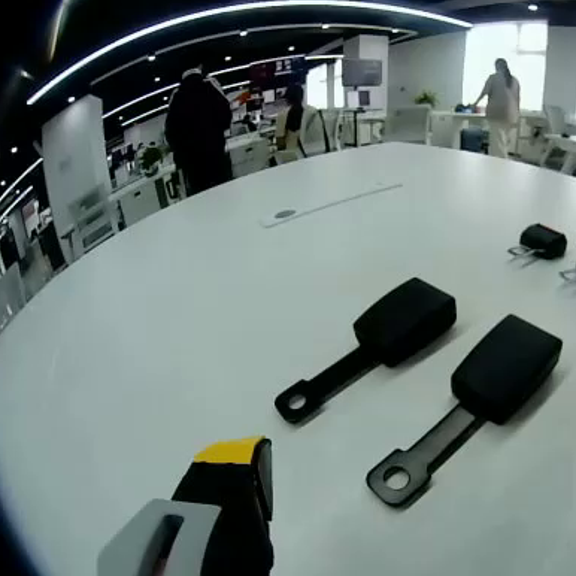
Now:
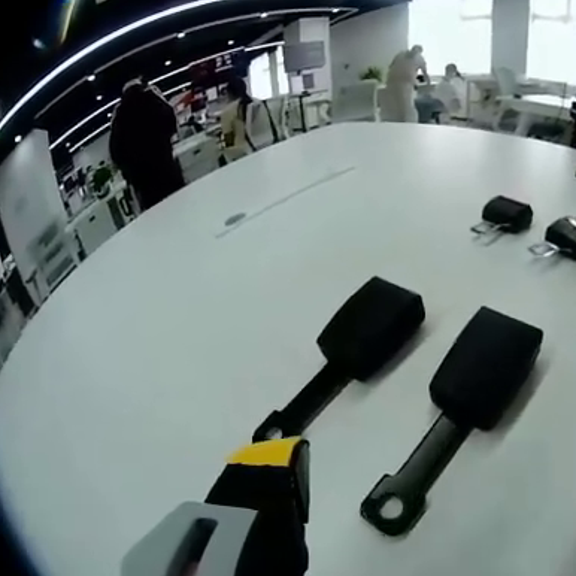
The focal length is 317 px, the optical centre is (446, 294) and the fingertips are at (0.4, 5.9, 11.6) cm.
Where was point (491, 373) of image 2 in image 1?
[510, 370]
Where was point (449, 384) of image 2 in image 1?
[470, 377]
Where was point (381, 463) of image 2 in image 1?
[393, 439]
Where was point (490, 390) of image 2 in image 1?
[507, 388]
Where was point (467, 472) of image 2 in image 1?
[476, 458]
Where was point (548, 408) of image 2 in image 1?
[562, 411]
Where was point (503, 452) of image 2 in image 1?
[514, 445]
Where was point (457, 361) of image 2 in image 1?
[480, 358]
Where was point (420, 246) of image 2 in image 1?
[458, 260]
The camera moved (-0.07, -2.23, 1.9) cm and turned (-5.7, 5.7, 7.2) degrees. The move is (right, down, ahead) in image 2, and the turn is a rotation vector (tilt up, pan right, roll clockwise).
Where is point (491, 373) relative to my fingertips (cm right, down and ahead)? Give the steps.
In image 1: (510, 370)
Lens distortion: small
Corrected for the turn = (510, 370) rotated by (5.7, -5.7, -7.2) degrees = (484, 330)
Parallax in y = 330 - 373 = -43 px
Pixels from centre = 330 - 294 = 36 px
Depth = (focal length · move down - pixels from centre · move ahead) / parallax = (317 · (-2.23) - 36 · 1.9) / (-43) = (-706.91 - 68.4) / (-43) = -775.31 / (-43) = 18.0 cm
Right of the camera = (x - centre x) · depth / focal length = (491 - 446) · 18.0 / 317 = 2.6 cm
Down from the camera = (y - centre y) · depth / focal length = (373 - 294) · 18.0 / 317 = 4.5 cm
Offset = (right, down, depth) - fingertips = (2.6, 4.5, 18.0) - (0.4, 5.9, 11.6) = (2.2, -1.4, 6.4) cm
Between the fingers? no
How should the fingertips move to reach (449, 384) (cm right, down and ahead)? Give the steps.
In image 1: (470, 377)
Lens distortion: small
Corrected for the turn = (470, 377) rotated by (5.7, -5.7, -7.2) degrees = (446, 342)
Parallax in y = 342 - 384 = -42 px
Pixels from centre = 342 - 294 = 48 px
Depth = (focal length · move down - pixels from centre · move ahead) / parallax = (317 · (-2.23) - 48 · 1.9) / (-42) = (-706.91 - 91.2) / (-42) = -798.11 / (-42) = 19.0 cm
Right of the camera ≈ 0.2 cm
Down from the camera ≈ 5.6 cm
Offset = (right, down, depth) - fingertips = (0.2, 5.6, 19.0) - (0.4, 5.9, 11.6) = (-0.2, -0.3, 7.4) cm
Between the fingers? no
